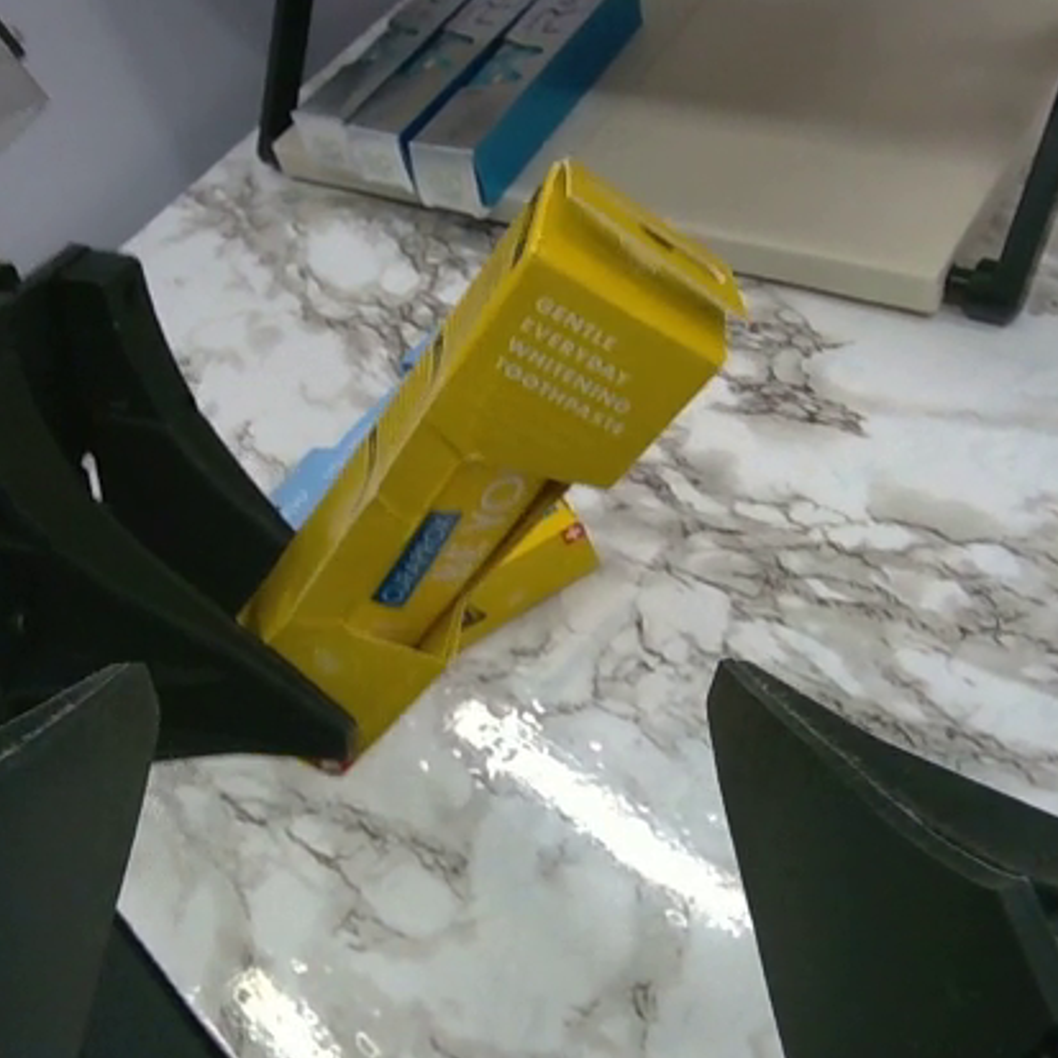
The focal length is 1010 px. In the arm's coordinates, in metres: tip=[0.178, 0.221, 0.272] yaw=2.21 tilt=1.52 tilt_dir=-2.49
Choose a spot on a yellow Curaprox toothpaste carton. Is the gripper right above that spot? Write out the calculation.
Yellow Curaprox toothpaste carton: pixel (590, 331)
Going straight down, the gripper lands at: (684, 1038)
Error right in the image ≈ 0.033 m (as if seen from straight overhead; perspective puts the point's pixel left of the landing spot)
Error up in the image ≈ 0.051 m
Image right, in the arm's axes = (cos(yaw), sin(yaw)) = (cos(2.21), sin(2.21)) = (-0.597, 0.803)
Image up, in the arm's axes = (-sin(yaw), cos(yaw)) = (-0.803, -0.597)
Move = error right × image right + error up × image up = 0.033 × (-0.597, 0.803) + 0.051 × (-0.803, -0.597) = (-0.061, -0.004) m
New position = tip + move = (0.178, 0.221) + (-0.061, -0.004) = (0.117, 0.217) m
Length of the move = √((-0.061)² + (-0.004)²) = 0.061 m
Lined up (within 0.02 m)? 0.061 ≥ 0.02, so no
